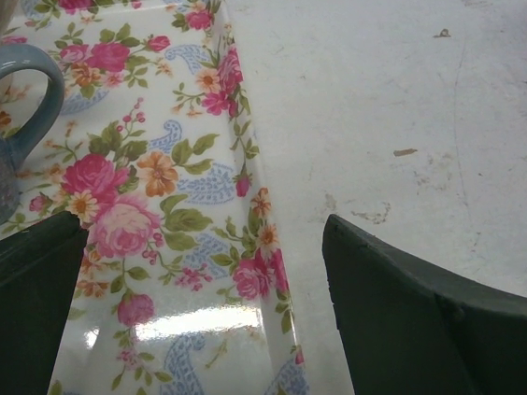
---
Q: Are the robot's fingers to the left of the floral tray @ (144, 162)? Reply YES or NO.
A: NO.
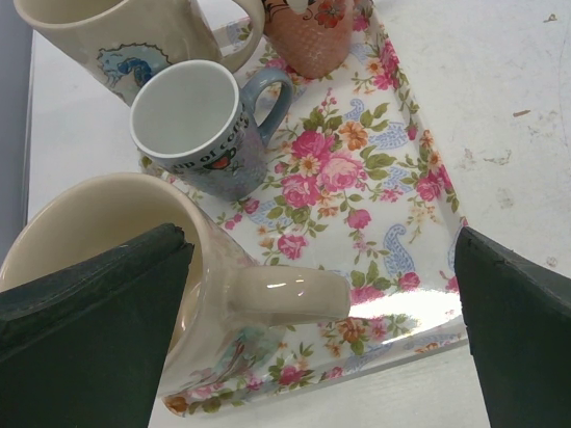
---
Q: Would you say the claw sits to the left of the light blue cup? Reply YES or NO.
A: NO.
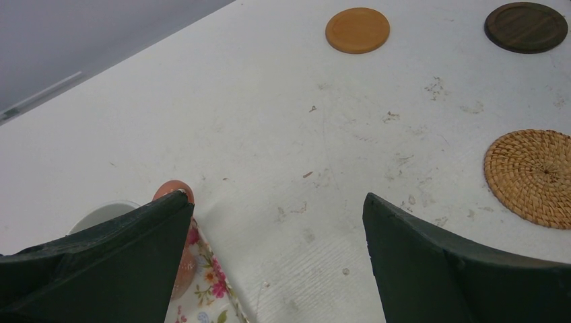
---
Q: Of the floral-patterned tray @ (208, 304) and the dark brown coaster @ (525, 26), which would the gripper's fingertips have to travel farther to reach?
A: The dark brown coaster.
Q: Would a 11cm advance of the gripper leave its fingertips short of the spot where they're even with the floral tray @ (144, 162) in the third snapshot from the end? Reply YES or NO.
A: NO.
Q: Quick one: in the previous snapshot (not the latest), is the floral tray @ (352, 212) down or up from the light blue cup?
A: Down.
